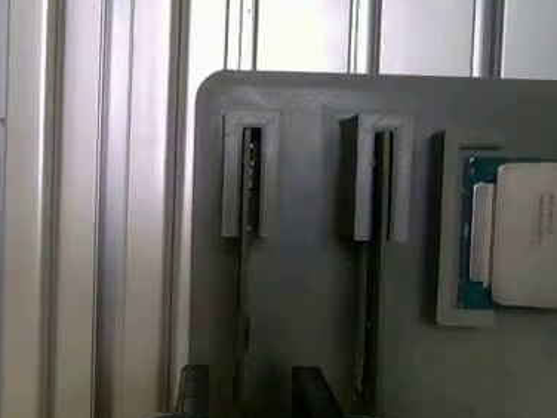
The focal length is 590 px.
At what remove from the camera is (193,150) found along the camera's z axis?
190 mm

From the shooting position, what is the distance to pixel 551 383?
19.5 centimetres

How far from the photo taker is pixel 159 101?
0.619 ft

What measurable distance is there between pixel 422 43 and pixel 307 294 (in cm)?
8.9

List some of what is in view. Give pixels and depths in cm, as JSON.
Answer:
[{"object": "grey holder", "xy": [313, 331], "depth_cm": 18.6}, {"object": "processor chip", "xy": [553, 236], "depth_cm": 17.9}, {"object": "ribbed metal table", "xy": [31, 138], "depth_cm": 18.5}, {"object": "ram stick", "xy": [249, 231], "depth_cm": 16.7}]

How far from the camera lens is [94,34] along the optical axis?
186 mm

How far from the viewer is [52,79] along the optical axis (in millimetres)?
186

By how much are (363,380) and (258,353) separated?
34mm

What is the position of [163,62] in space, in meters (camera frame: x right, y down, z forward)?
(-0.038, -0.048, 0.188)

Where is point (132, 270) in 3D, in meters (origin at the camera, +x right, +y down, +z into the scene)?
(-0.049, 0.020, 0.190)

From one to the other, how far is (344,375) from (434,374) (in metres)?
0.029

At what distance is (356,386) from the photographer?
0.614 feet

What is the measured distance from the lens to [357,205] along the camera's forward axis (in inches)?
6.49

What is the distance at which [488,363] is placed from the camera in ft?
0.632

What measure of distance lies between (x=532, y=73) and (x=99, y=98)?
141 millimetres
